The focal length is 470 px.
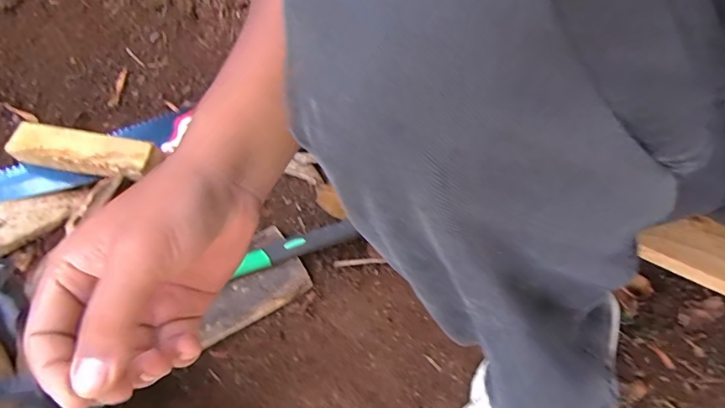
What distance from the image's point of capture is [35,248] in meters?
0.571

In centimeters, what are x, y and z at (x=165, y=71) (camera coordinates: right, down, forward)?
(-29.4, -19.8, 70.9)

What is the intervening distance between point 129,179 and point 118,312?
42.5 cm

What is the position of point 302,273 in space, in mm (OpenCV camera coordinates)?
(-68, 79, 537)

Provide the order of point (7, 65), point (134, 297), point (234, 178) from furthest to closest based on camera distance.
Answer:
point (7, 65) > point (234, 178) > point (134, 297)

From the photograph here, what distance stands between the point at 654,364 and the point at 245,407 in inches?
17.12

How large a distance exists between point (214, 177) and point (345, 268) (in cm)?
32.5

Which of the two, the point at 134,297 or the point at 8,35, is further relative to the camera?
the point at 8,35

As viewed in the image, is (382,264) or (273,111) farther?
(382,264)

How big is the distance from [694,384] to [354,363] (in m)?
0.361

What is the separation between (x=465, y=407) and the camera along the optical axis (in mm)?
462

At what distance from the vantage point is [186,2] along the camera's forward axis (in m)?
0.725

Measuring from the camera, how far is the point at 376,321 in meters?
0.524

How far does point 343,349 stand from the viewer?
50.5cm

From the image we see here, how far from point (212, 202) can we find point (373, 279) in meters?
0.334

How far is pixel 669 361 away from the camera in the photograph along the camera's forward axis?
0.508m

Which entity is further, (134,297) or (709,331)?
(709,331)

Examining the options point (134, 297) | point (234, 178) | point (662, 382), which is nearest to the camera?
point (134, 297)

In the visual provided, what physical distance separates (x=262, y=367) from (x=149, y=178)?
30.6cm

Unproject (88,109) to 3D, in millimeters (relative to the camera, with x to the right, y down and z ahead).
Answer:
(-395, -136, 685)

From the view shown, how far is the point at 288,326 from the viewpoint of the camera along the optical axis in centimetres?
51.4

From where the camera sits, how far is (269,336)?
50.8cm

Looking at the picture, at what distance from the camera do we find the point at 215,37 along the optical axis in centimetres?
71.9
